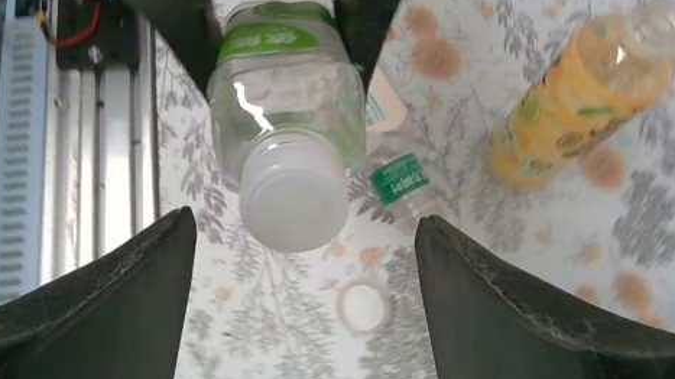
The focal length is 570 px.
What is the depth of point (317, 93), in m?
0.204
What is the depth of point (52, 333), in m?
0.072
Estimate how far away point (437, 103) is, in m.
0.508
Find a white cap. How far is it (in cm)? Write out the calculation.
Position in the image: (294, 180)
Endpoints: (293, 133), (293, 252)
Size in pixels = 252 - 133 = 119 px
Real size ≈ 3.8 cm
Distance from the camera = focal length × real size / size in pixels = 570 × 3.8 / 119 = 18.2 cm
